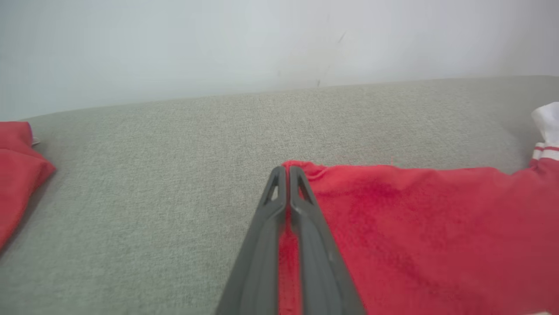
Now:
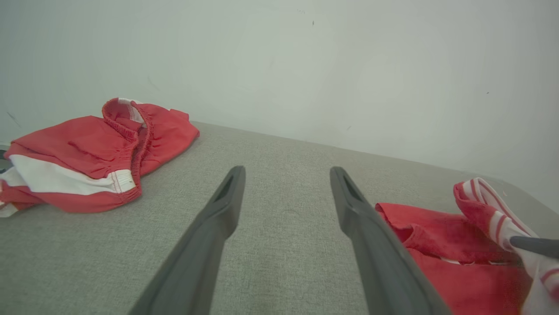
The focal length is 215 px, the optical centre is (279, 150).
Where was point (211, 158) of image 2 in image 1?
[76, 231]
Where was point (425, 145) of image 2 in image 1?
[456, 51]
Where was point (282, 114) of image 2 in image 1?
[237, 50]
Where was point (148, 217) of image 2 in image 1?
out of view
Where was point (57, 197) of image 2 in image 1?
out of view
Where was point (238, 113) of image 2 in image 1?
[167, 64]
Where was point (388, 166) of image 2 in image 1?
[427, 123]
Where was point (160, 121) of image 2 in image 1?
out of view
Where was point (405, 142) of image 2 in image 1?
[429, 53]
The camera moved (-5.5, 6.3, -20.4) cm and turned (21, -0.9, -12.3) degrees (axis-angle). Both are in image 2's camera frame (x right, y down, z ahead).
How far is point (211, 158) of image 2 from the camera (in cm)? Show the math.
Same point in image 1: (76, 231)
Lens distortion: too large to triangulate
Depth by eye ≈ 32.9 cm
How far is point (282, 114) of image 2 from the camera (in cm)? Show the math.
Same point in image 1: (237, 50)
Lens distortion: small
Without the rotation = (237, 50) rotated by (-21, 0.9, 12.3) degrees = (256, 129)
Parallax in x = 256 - 282 = -26 px
Pixels from centre = 256 - 279 = -23 px
Depth = (focal length · move right - pixels from centre · move ahead) / parallax = (215 · (-5.5) - (-23) · (-20.4)) / (-26) = (-1182.5 - 469.2) / (-26) = -1651.7 / (-26) = 63.5 cm
